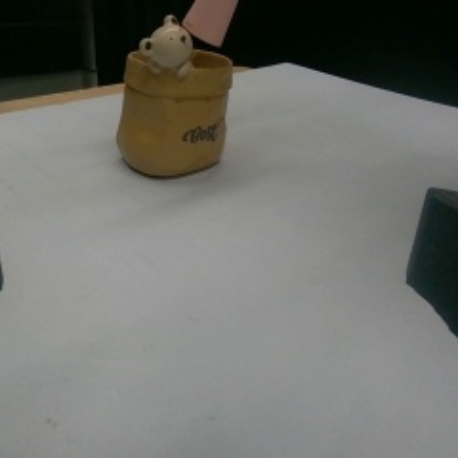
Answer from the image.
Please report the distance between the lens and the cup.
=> 279 millimeters
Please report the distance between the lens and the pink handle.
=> 256 millimeters
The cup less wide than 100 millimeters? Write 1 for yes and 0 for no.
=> 1
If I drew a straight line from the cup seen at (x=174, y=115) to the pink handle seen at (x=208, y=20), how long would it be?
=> 62 millimeters
